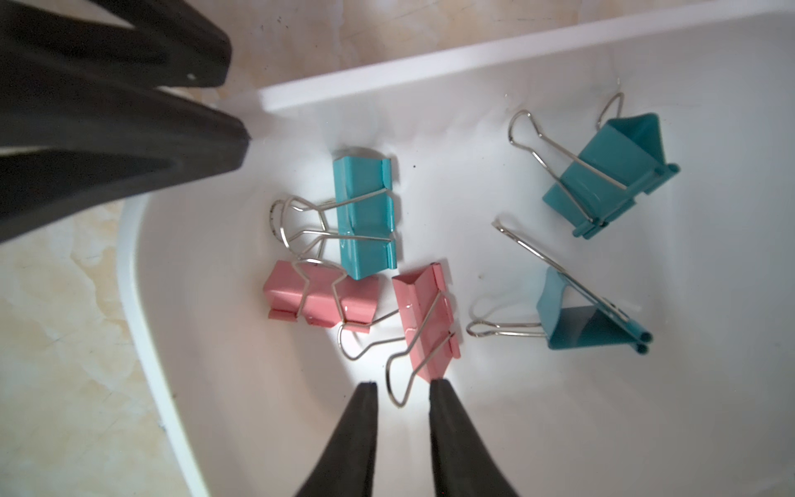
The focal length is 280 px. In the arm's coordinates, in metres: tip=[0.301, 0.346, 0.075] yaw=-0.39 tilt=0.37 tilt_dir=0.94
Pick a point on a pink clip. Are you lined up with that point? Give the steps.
Pink clip: at (425, 318)
Going straight down, the gripper lands at: (391, 330)
Error right in the image ≈ 0.017 m
Error up in the image ≈ 0.011 m
Image right, in the arm's axes = (cos(yaw), sin(yaw)) = (cos(-0.39), sin(-0.39)) = (0.925, -0.380)
Image up, in the arm's axes = (-sin(yaw), cos(yaw)) = (0.380, 0.925)
Move = error right * image right + error up * image up = 0.017 * (0.925, -0.380) + 0.011 * (0.380, 0.925) = (0.020, 0.004) m
Goal = tip + move = (0.301, 0.346) + (0.020, 0.004) = (0.321, 0.350) m
Distance to move = sqrt(0.020^2 + 0.004^2) = 0.02040 m
Lined up (within 0.02 m)? 0.02040 >= 0.02, so no
